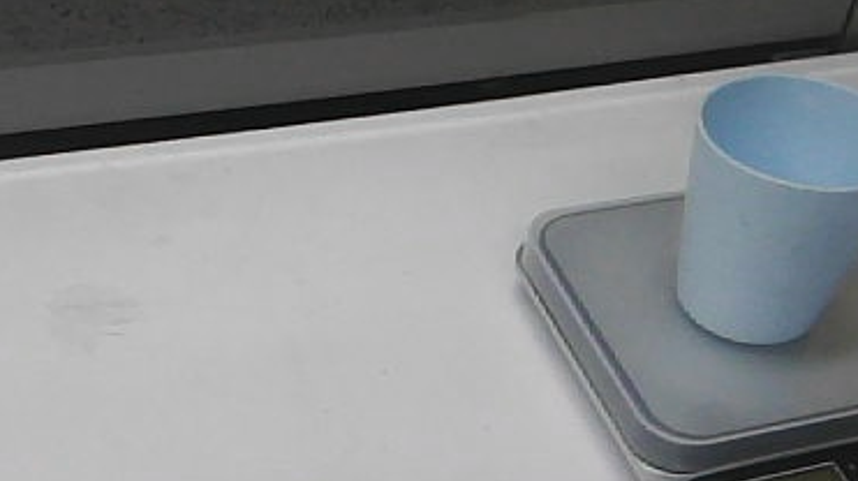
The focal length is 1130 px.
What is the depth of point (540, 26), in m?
0.63
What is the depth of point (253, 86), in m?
0.60
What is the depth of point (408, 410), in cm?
46.6
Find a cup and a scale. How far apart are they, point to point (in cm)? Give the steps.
Cup: pixel (801, 158), depth ≈ 44.0 cm
Scale: pixel (836, 452), depth ≈ 42.9 cm
Difference in the image plane ≈ 11.3 cm
Depth difference = 44.0 - 42.9 = 1.1 cm
Total distance = √(difference in the image plane² + depth difference²) = √(11.3² + 1.1²) = 11.4 cm
